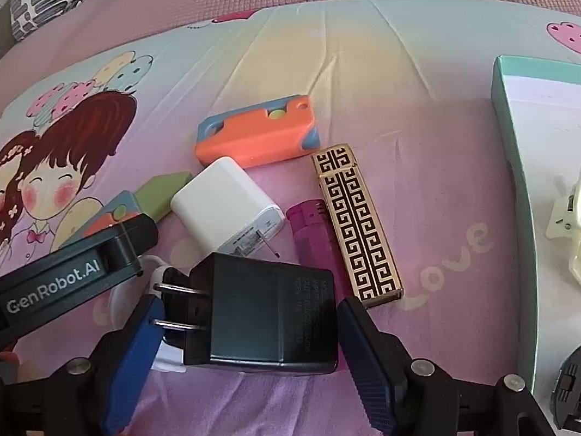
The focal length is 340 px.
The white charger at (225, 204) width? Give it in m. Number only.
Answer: 0.039
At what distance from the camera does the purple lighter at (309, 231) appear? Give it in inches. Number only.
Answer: 5.9
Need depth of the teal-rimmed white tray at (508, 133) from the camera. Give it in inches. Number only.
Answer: 4.7
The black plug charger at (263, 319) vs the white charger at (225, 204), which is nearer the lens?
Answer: black plug charger
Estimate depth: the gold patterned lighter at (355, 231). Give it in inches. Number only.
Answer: 5.4
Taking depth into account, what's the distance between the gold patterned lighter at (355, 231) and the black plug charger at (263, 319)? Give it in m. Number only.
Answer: 0.061
